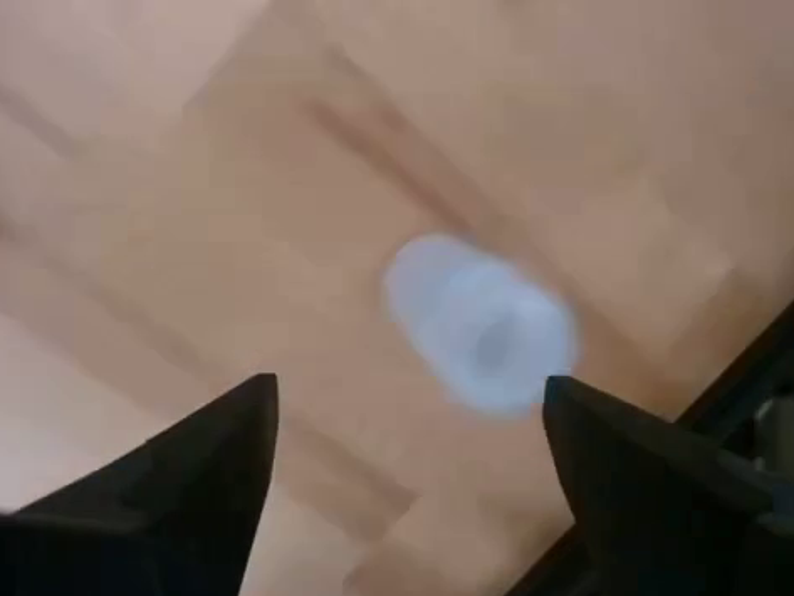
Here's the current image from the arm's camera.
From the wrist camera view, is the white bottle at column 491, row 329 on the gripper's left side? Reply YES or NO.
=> NO
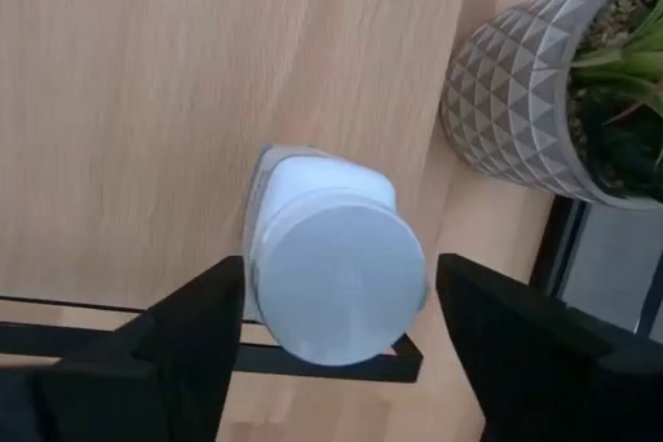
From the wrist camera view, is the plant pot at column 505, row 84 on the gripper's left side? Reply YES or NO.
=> NO
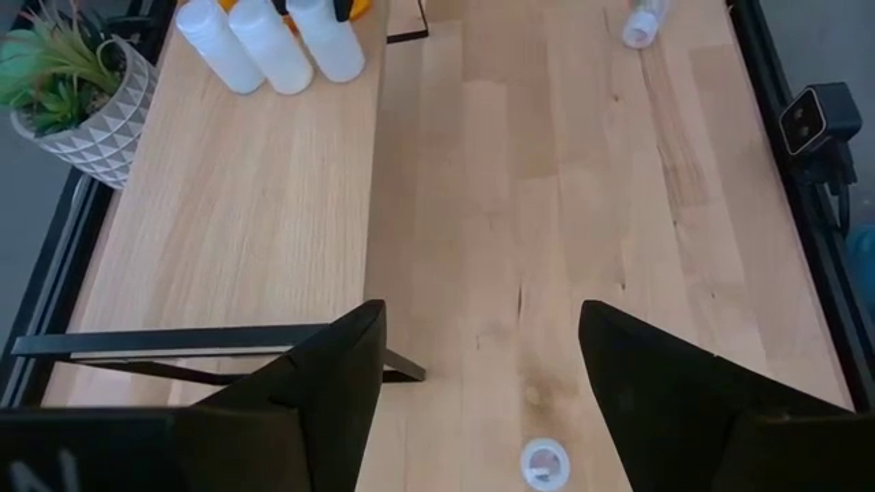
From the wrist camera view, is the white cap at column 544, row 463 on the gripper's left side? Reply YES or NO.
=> NO
